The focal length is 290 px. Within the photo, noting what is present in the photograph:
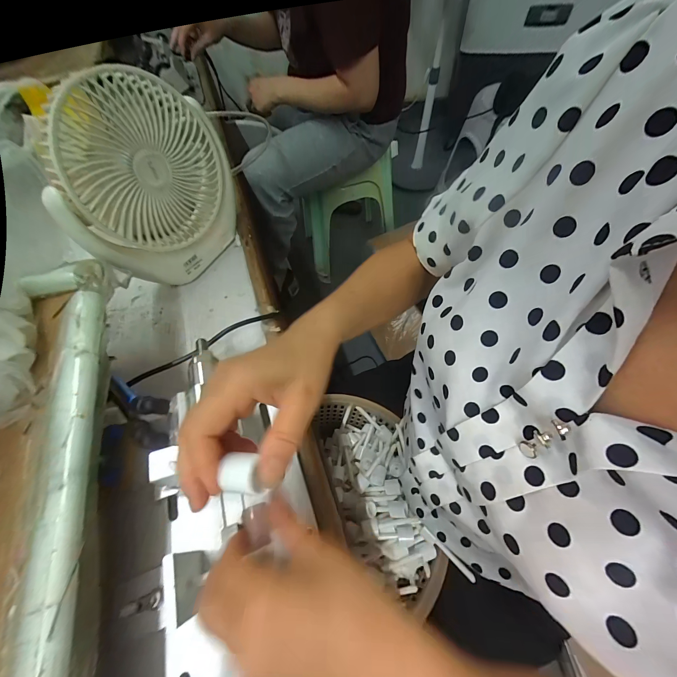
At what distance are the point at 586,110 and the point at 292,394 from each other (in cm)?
22.6

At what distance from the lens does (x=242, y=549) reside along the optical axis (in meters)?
0.167

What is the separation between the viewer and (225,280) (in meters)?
0.411

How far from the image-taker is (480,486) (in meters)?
0.197

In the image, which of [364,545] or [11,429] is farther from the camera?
[364,545]

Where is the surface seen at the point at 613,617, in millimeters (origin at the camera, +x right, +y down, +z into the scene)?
(133, 136, 143)

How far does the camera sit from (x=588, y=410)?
0.148 metres

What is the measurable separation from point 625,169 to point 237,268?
40.0 centimetres

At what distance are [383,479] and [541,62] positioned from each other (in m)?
1.270

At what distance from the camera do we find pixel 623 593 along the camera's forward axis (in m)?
0.142

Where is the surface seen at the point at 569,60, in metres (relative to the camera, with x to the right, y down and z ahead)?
(0.130, -0.157, 0.166)

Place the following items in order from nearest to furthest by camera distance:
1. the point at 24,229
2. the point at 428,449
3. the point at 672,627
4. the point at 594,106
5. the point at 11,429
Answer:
the point at 672,627 < the point at 594,106 < the point at 11,429 < the point at 428,449 < the point at 24,229

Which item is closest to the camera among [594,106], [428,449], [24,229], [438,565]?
[594,106]

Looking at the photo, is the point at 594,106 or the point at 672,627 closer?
the point at 672,627

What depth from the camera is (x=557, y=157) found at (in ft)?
0.571

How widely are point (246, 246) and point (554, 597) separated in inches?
18.23

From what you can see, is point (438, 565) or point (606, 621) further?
point (438, 565)

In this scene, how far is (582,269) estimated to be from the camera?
155mm

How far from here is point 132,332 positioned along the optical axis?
0.387 m

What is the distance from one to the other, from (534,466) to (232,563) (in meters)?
0.184

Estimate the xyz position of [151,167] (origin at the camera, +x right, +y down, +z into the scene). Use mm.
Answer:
(-201, -184, 316)

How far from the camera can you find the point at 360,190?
89.7 cm

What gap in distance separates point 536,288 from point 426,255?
0.409 feet
